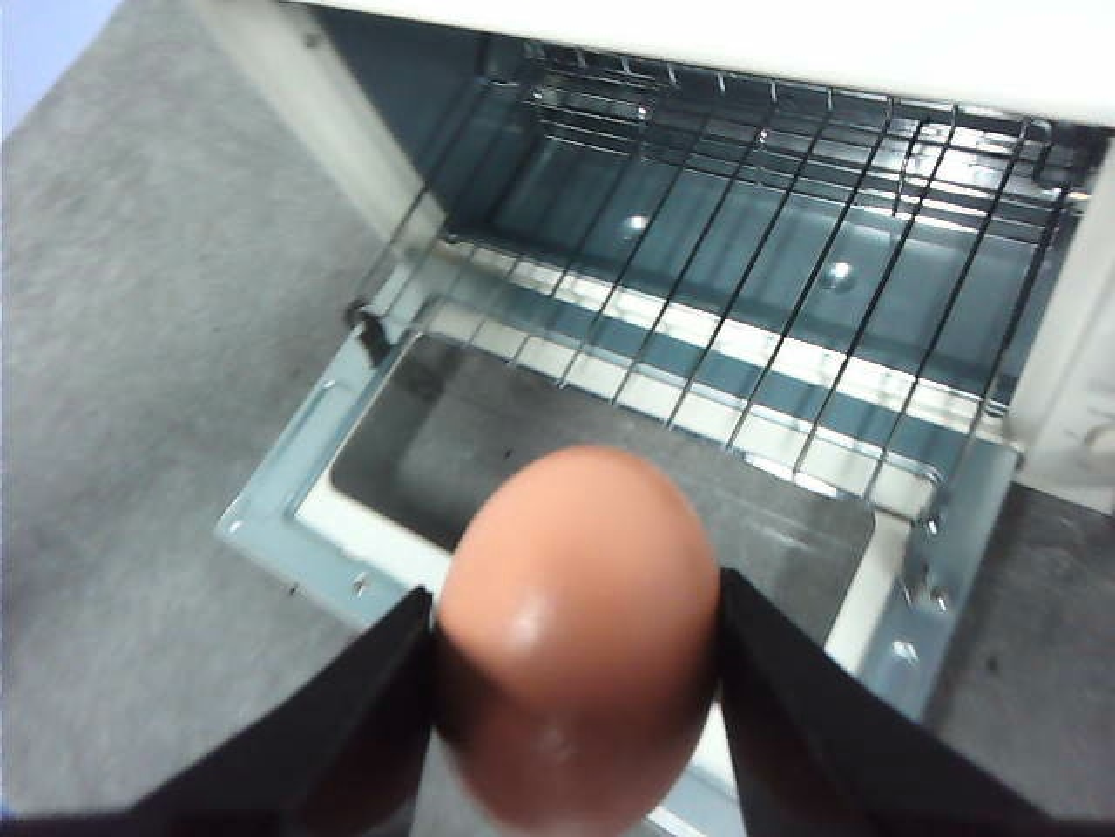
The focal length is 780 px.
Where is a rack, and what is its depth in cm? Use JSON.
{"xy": [804, 274], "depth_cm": 35.0}
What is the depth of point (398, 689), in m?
0.096
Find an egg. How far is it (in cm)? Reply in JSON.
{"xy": [575, 670], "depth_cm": 9.8}
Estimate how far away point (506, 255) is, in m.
0.362
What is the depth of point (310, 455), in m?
0.412
